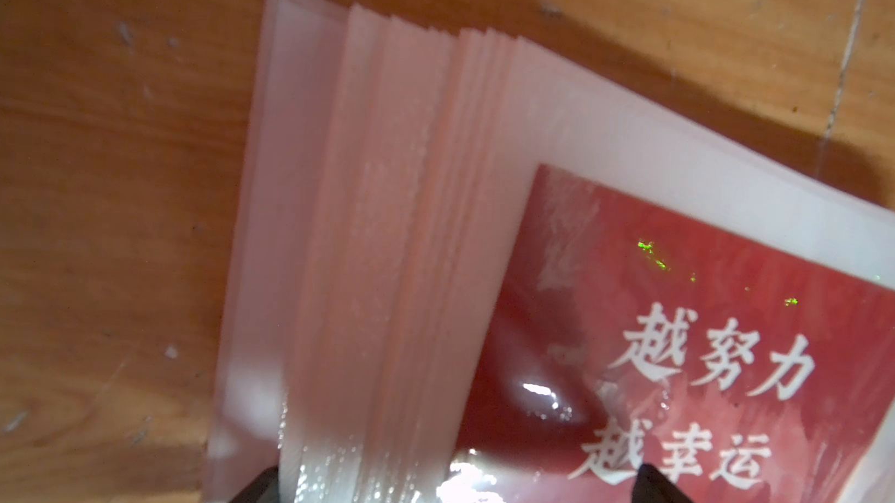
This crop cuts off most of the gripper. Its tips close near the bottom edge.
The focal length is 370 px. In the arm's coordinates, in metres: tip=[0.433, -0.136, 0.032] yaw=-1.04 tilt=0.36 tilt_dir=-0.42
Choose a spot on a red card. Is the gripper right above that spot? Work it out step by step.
Red card: at (683, 349)
Where the gripper would land: (454, 488)
Error right in the image ≈ 0.066 m
Error up in the image ≈ 0.029 m
Image right, in the arm's axes = (cos(yaw), sin(yaw)) = (cos(-1.04), sin(-1.04)) = (0.506, -0.862)
Image up, in the arm's axes = (-sin(yaw), cos(yaw)) = (0.862, 0.506)
Move = error right * image right + error up * image up = 0.066 * (0.506, -0.862) + 0.029 * (0.862, 0.506) = (0.058, -0.042) m
New position = tip + move = (0.433, -0.136) + (0.058, -0.042) = (0.491, -0.178) m
Length of the move = sqrt(0.058^2 + (-0.042)^2) = 0.072 m
Lined up (within 0.02 m)? 0.072 >= 0.02, so no
